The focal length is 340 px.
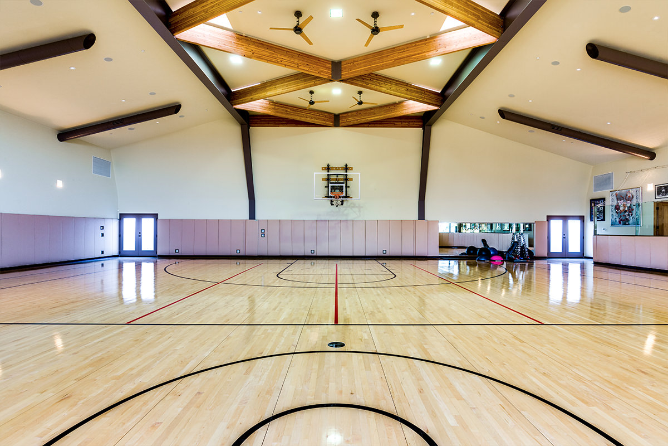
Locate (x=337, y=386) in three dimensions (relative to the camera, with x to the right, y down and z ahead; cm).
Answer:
(3, 148, 307)

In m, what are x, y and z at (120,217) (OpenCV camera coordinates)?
(-10.33, -0.26, 16.34)

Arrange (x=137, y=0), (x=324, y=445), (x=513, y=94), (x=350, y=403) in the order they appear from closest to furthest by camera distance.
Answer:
(x=324, y=445) < (x=350, y=403) < (x=137, y=0) < (x=513, y=94)

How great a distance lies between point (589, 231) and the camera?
635 inches

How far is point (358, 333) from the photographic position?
4.64 metres

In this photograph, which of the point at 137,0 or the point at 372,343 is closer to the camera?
the point at 372,343

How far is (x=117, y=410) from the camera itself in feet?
8.72

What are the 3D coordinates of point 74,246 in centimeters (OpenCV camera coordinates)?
(-1056, 96, 1377)

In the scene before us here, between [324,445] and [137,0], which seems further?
[137,0]

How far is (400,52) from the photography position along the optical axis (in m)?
9.34

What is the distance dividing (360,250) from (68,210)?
12.3 m

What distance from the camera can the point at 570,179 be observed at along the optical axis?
52.1ft

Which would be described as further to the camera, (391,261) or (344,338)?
(391,261)

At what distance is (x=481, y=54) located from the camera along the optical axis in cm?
925

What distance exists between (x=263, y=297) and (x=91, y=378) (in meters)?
3.94

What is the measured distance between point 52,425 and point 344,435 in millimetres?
2142

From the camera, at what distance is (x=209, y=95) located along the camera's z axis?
12.5 meters

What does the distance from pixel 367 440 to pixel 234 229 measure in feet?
49.0

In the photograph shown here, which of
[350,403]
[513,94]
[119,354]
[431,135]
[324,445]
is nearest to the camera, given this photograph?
[324,445]

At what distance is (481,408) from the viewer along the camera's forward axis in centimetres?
269

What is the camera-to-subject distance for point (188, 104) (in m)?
12.8

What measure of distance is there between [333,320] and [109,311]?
3.89 metres

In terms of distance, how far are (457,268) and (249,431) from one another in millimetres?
11301
